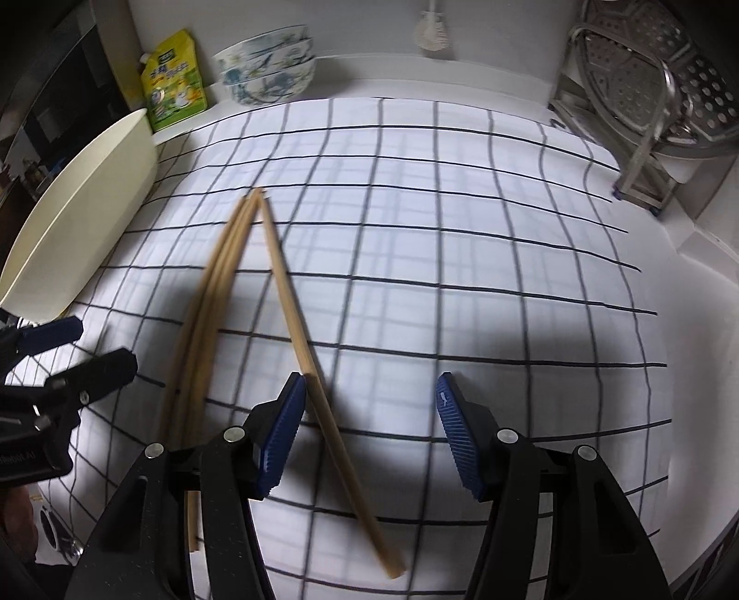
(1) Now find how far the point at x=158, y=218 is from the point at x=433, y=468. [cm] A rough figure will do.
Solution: 28 centimetres
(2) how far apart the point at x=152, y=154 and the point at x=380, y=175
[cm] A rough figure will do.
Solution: 25 centimetres
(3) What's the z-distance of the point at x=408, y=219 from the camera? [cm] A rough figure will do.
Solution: 17 centimetres
